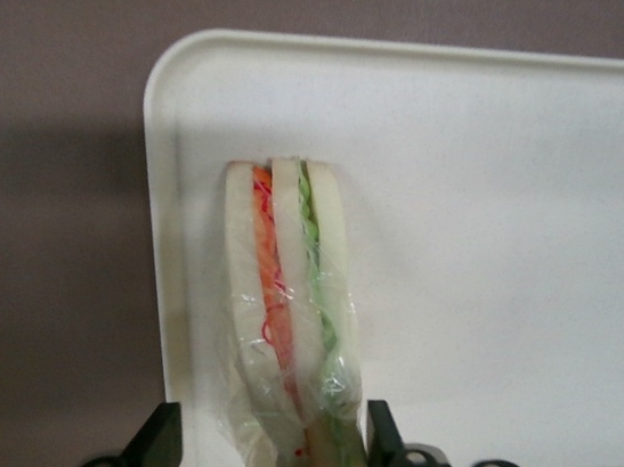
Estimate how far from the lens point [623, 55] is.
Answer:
215 mm
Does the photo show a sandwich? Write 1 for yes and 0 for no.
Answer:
1
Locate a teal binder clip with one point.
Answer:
I can't find the teal binder clip in this picture.
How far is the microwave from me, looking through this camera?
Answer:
This image doesn't seem to have a microwave in it.
